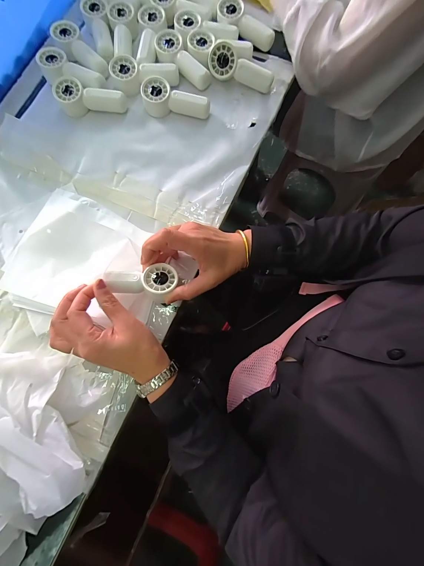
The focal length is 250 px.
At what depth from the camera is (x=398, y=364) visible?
7.19 inches

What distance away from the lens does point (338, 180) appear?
0.771 meters

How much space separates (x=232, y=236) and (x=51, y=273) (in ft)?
0.869

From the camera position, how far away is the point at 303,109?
1.869ft

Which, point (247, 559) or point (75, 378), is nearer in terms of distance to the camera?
point (247, 559)

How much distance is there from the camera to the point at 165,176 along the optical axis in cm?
40.8

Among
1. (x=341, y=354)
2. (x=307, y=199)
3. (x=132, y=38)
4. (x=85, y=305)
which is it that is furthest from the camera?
(x=307, y=199)

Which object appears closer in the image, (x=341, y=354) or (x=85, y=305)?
(x=341, y=354)

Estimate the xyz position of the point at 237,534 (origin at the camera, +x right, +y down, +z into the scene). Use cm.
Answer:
(2.6, 25.6, 25.5)

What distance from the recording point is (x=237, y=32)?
1.417 feet

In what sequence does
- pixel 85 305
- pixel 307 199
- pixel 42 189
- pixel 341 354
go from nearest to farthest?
1. pixel 341 354
2. pixel 85 305
3. pixel 42 189
4. pixel 307 199

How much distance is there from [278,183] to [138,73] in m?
0.753

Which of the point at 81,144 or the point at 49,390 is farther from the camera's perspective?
the point at 81,144

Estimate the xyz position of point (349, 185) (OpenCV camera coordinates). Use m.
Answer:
(0.424, -0.302, 0.776)

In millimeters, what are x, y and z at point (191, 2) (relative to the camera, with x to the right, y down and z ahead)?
(-36, -492, 441)

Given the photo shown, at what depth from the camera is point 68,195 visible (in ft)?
1.291

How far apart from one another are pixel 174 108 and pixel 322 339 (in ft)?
1.382

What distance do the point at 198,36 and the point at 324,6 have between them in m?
0.200

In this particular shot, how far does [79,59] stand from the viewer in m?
0.433

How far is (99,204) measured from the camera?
391 mm

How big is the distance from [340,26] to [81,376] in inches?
25.17

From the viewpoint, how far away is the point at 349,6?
36.1 centimetres

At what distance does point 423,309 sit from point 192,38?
0.531m
